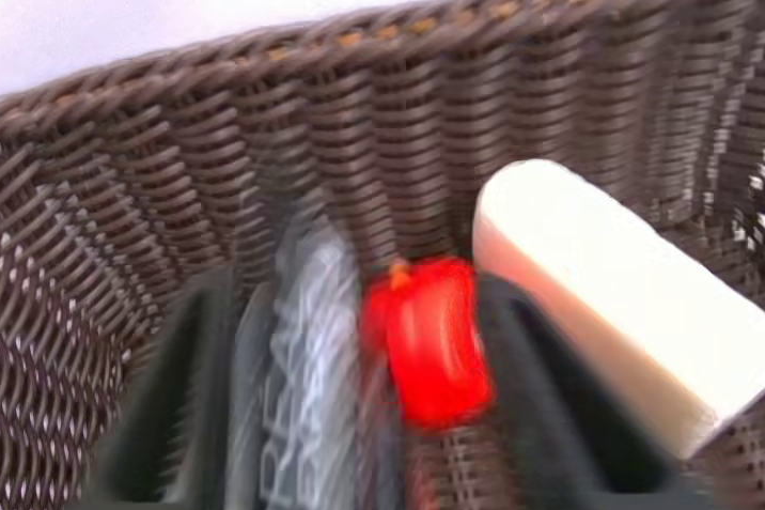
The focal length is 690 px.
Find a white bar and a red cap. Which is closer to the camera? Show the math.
White bar: pixel (625, 298), depth: about 17.5 cm
Red cap: pixel (428, 343), depth: about 20.2 cm
Comparison: 17.5 < 20.2
Answer: white bar
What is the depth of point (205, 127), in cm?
19.7
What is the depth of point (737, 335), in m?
0.163
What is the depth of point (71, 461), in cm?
21.2
